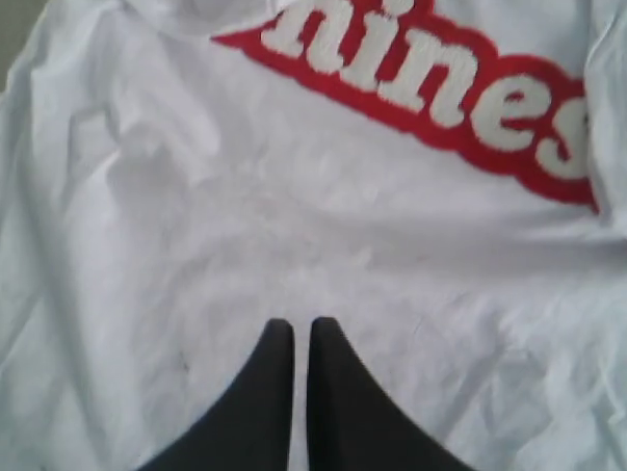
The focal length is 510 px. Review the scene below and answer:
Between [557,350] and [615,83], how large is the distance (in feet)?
0.450

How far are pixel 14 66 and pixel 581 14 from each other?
0.327m

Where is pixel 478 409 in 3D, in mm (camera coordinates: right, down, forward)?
(84, 89, 269)

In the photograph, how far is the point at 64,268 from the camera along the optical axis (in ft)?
0.999

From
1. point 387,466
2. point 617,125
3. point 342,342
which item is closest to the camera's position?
point 387,466

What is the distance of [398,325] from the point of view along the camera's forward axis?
278 millimetres

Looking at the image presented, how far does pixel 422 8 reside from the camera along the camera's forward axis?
282mm

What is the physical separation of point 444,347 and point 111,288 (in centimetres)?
19.1

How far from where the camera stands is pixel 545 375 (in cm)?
26.5

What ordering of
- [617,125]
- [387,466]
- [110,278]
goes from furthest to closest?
[110,278] → [617,125] → [387,466]

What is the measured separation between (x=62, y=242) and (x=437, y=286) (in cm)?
21.8

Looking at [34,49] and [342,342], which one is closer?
[342,342]

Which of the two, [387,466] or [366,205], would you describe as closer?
[387,466]

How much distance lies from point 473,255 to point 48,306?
9.71 inches

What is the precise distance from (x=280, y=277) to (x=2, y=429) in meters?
0.191

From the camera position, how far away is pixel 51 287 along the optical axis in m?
0.306

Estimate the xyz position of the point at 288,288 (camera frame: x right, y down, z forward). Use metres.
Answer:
(-0.014, 0.030, 0.287)

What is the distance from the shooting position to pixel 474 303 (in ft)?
0.892

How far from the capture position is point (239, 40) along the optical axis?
295 millimetres

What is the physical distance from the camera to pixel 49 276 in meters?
0.306

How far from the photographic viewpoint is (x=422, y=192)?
279mm

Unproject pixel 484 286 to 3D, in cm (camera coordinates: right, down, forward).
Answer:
(8.9, 2.6, 27.1)

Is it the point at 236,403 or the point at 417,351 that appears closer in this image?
the point at 236,403
